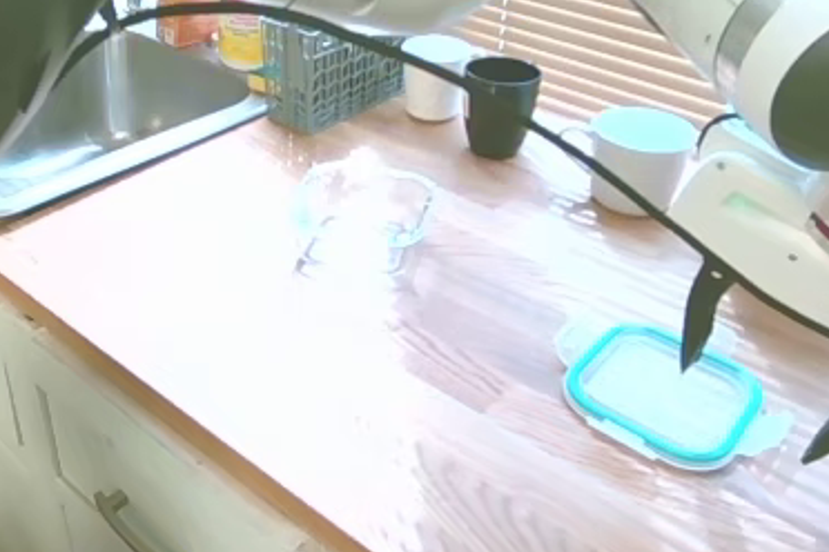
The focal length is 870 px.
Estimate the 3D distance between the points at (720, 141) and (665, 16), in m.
0.12
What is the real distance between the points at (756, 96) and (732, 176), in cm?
15.1
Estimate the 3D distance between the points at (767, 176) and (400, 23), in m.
0.31
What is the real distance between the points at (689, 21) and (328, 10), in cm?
22.2
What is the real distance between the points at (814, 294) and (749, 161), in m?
0.08
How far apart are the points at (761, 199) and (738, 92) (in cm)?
14.5
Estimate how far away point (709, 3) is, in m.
0.40
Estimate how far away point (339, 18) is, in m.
0.29
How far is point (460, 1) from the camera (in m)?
0.29
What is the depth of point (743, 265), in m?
0.53
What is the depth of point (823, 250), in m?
0.49
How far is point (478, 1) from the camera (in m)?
0.30
